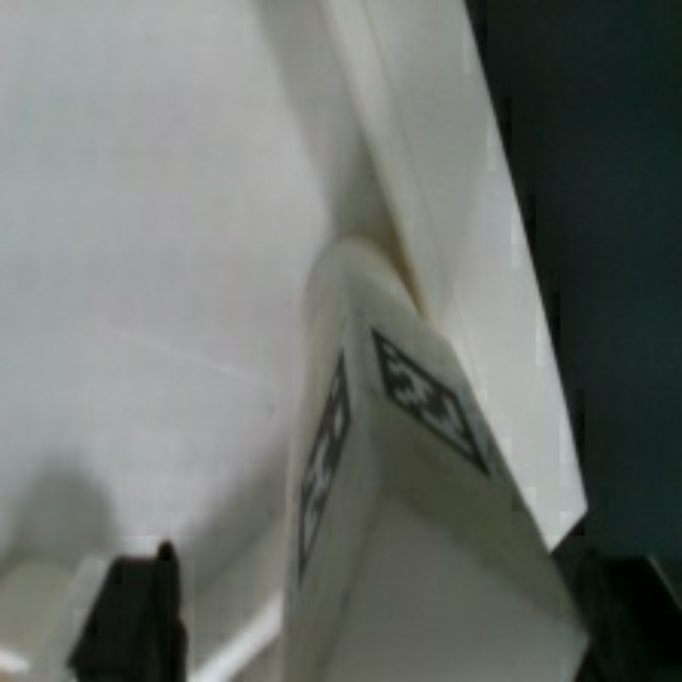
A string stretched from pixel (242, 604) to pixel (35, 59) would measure 107 mm.
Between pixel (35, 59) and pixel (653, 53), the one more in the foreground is pixel (35, 59).
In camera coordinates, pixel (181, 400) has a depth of 151 mm.
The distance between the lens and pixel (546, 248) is 158 mm.
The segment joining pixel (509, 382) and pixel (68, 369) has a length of 129 mm.
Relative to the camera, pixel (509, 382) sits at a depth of 133 mm.
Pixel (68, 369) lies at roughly 145 mm from the camera.
